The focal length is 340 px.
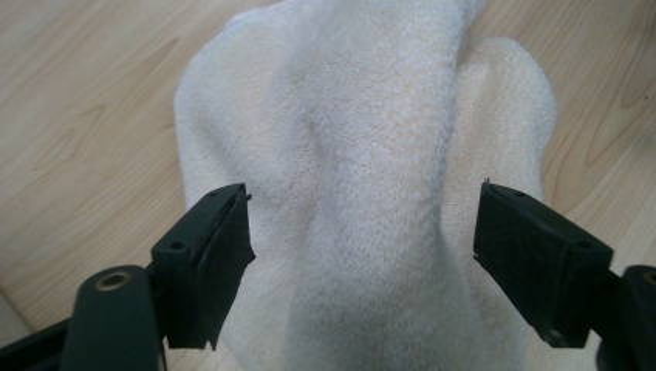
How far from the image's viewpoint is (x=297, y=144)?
0.178 metres

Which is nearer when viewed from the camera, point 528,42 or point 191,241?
point 191,241

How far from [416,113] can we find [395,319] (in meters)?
0.067

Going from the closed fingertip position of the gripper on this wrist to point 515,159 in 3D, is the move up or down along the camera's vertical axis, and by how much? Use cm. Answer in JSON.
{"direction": "up", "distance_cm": 2.2}

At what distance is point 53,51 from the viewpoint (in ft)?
0.824

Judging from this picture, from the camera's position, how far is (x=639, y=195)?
0.629ft

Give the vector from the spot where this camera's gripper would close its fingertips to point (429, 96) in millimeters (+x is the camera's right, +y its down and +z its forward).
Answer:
(26, -39, 3)

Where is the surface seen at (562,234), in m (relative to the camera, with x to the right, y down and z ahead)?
(0.050, 0.010, 0.071)

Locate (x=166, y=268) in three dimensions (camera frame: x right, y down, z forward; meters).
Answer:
(-0.032, 0.016, 0.066)

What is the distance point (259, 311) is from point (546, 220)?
0.141 metres

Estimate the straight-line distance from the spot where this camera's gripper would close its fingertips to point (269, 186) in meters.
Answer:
0.078

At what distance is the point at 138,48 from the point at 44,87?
7.3cm

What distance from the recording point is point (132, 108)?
0.757 ft

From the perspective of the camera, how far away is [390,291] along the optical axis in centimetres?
10.6

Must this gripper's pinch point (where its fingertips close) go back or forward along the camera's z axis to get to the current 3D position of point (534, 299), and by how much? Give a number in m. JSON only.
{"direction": "back", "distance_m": 0.036}

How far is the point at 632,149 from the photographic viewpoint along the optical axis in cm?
20.1

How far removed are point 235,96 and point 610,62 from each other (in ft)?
0.798

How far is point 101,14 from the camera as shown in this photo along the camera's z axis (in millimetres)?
260

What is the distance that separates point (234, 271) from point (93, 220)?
0.554 feet

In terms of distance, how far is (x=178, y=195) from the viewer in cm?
20.9

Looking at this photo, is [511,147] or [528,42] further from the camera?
[528,42]

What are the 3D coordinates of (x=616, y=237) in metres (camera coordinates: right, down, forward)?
(0.160, 0.029, 0.185)

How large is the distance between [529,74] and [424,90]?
11.9 centimetres

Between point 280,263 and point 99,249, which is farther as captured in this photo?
point 99,249

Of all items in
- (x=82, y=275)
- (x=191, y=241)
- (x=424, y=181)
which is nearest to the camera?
(x=191, y=241)

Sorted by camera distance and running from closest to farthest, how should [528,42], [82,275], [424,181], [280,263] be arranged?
[424,181], [280,263], [82,275], [528,42]

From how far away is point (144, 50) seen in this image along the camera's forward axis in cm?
24.6
